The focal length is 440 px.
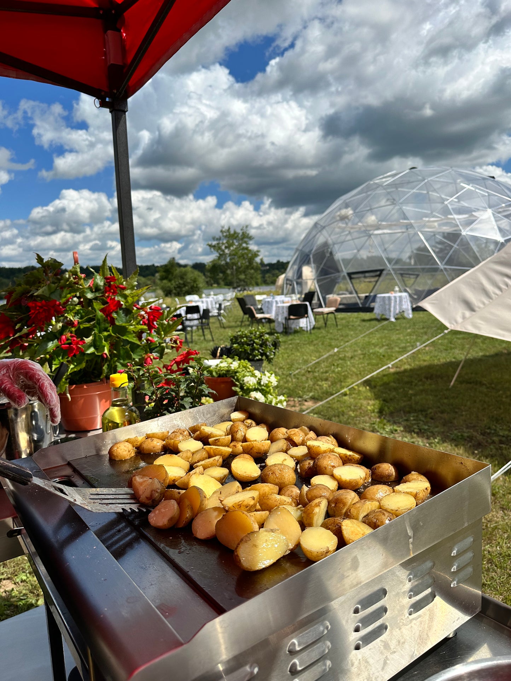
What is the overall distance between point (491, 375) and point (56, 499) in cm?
714

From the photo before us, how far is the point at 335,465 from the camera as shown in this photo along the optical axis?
1.00 meters

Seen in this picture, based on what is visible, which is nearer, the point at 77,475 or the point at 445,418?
the point at 77,475

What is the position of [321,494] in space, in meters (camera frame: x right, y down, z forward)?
(0.13, 0.31, 0.89)

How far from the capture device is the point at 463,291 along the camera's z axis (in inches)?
153

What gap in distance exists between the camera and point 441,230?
50.2ft

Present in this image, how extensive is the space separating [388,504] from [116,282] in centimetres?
162

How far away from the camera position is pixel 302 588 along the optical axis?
56cm

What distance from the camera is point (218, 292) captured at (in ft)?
95.0

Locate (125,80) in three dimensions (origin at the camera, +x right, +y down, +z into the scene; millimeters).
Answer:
(-753, -1505, 2525)

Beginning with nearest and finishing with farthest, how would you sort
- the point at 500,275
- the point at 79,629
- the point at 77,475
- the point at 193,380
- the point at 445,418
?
the point at 79,629
the point at 77,475
the point at 193,380
the point at 500,275
the point at 445,418

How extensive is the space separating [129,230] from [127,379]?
1587 millimetres

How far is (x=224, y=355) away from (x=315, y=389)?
3506 millimetres

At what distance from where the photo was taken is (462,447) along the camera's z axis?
4129 millimetres

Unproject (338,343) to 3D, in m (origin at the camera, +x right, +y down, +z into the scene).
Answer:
(1.95, 0.07, 10.17)

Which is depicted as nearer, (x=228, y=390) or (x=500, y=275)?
(x=228, y=390)

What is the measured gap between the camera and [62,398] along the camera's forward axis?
6.08 feet

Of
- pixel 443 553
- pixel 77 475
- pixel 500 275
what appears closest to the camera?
pixel 443 553

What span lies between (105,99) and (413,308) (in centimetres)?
1399

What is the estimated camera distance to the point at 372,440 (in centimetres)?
109

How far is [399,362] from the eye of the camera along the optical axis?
8023 mm

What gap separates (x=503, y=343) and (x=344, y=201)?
10.4m
